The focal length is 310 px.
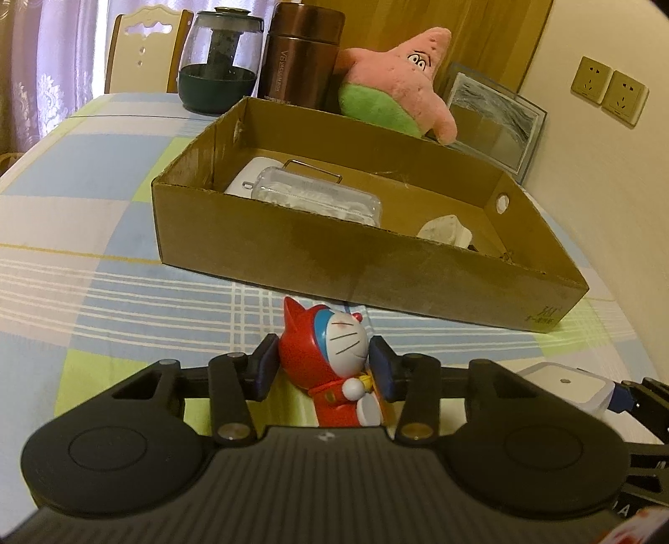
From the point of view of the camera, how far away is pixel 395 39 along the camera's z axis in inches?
17.31

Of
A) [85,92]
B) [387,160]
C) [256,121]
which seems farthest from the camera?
[85,92]

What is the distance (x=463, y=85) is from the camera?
48.3 centimetres

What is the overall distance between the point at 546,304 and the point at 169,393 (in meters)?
0.258

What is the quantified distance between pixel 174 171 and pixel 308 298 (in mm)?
120

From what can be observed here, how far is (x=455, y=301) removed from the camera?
203mm

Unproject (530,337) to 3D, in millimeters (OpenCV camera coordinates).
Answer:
(180, 63, 227)

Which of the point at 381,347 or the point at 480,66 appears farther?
the point at 480,66

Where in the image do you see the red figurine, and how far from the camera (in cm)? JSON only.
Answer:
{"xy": [330, 360], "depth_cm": 12.7}

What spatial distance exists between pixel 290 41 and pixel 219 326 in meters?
0.392

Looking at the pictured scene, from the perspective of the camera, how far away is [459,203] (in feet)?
1.225

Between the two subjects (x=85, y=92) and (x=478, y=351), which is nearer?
(x=478, y=351)

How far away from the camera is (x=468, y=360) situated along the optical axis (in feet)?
0.640

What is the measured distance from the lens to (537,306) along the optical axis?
20.7 cm

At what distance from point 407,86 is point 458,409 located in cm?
42.1

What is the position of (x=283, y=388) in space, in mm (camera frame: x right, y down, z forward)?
(-23, 64, 154)

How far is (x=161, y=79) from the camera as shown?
2.710 ft

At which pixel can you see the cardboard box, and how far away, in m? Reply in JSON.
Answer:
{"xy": [368, 268], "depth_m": 0.184}

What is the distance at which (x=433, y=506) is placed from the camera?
3.8 cm
